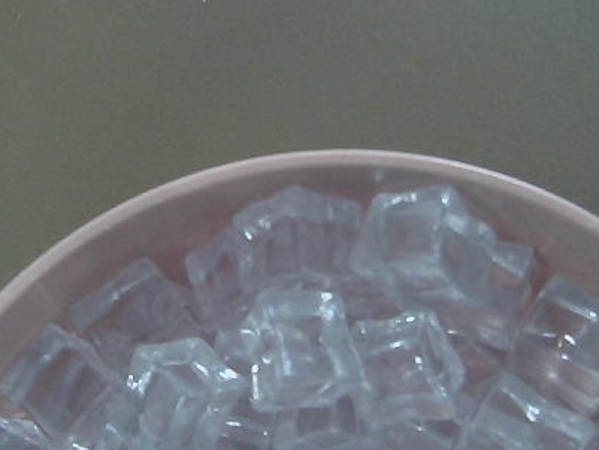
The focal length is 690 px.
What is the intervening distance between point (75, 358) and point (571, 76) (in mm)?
194

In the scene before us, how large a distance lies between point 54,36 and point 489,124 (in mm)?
156

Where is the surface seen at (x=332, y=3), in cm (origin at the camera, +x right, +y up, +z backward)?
(1.1, 7.8, -25.1)

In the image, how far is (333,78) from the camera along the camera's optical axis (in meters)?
0.25

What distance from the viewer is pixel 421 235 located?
0.15 meters

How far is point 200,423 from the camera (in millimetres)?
166

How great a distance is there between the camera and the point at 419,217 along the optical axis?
0.504ft

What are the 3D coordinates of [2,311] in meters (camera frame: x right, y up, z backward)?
(-0.061, -0.018, -0.137)

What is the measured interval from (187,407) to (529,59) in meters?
0.17

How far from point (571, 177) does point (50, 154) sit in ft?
0.60

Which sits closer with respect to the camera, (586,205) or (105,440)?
(105,440)

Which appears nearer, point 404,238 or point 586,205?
point 404,238

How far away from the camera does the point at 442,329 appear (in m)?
0.17

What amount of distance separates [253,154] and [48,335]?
108 millimetres

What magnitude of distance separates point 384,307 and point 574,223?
1.81 inches

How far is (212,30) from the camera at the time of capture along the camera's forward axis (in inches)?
9.74

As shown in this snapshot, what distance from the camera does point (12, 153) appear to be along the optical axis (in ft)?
0.78

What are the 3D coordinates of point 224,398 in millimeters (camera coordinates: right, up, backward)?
(-18, -42, -167)

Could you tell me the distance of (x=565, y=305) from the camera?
170mm

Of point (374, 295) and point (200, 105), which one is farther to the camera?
point (200, 105)

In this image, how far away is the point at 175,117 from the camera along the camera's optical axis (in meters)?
0.24
